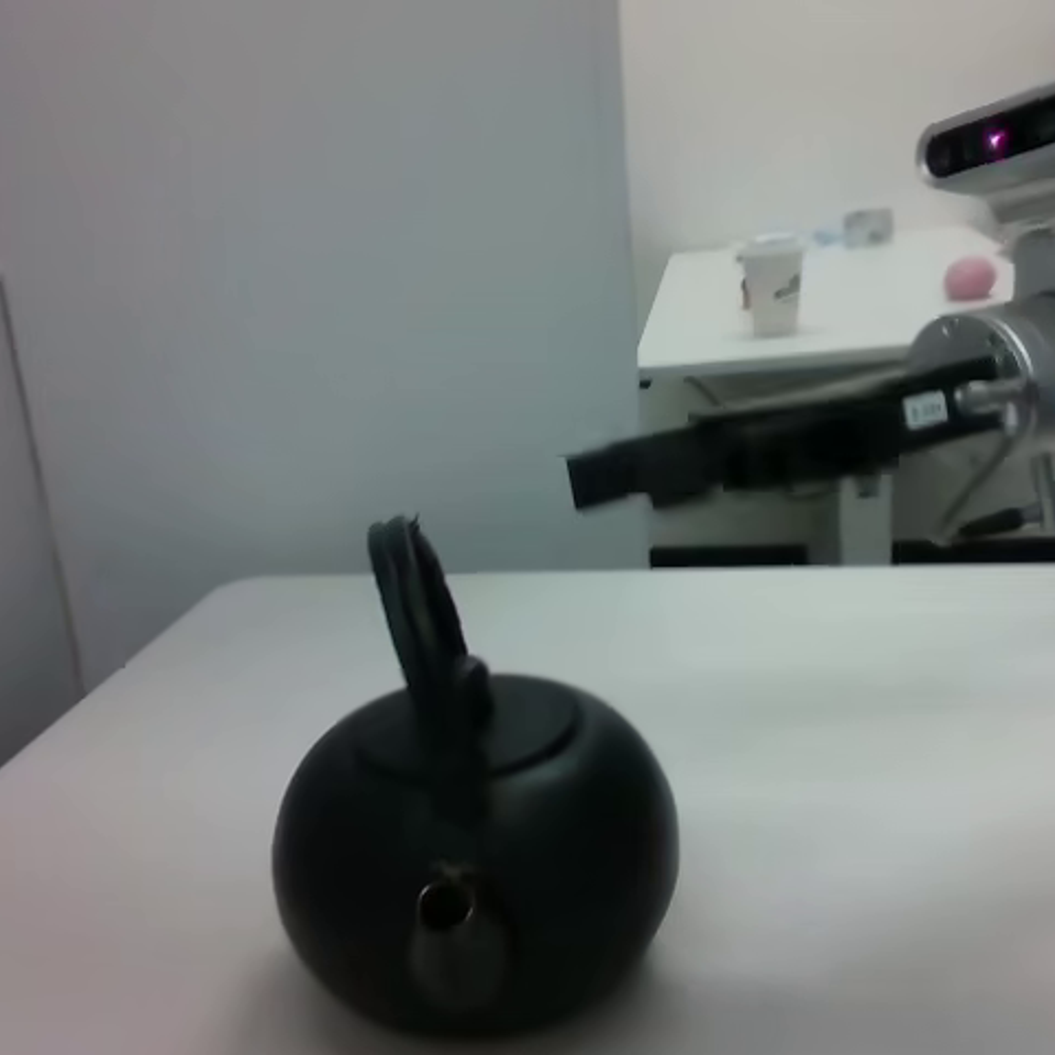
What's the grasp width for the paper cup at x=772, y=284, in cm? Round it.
I'd estimate 8 centimeters.
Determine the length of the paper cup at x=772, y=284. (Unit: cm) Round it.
13 centimeters, roughly.
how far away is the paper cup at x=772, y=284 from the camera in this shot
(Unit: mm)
The depth is 1773 millimeters.
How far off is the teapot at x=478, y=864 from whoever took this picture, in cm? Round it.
The camera is 39 centimeters from the teapot at x=478, y=864.
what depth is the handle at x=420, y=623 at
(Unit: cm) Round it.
42 centimeters from the camera.
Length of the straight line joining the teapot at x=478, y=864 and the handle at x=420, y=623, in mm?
I'd say 77 millimeters.
